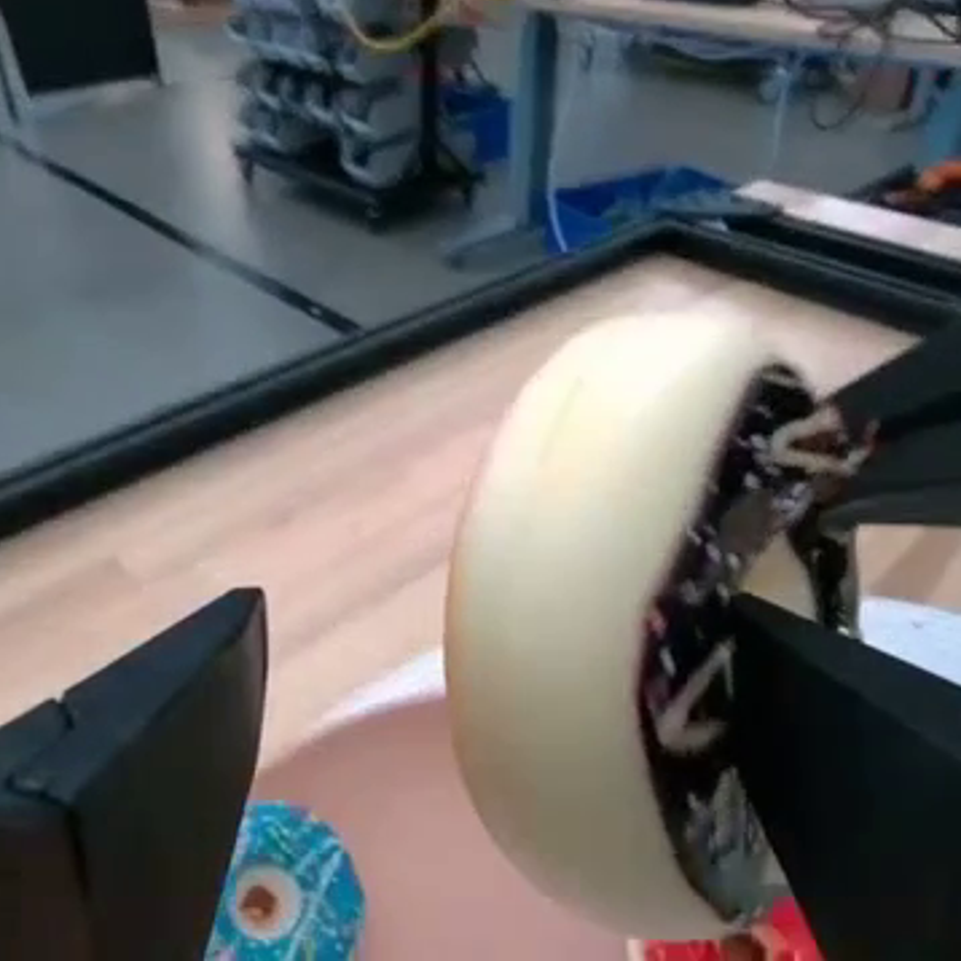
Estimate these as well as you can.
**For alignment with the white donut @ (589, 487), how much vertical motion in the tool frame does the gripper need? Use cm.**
up 2.4 cm

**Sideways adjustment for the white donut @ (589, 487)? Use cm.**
right 0.8 cm

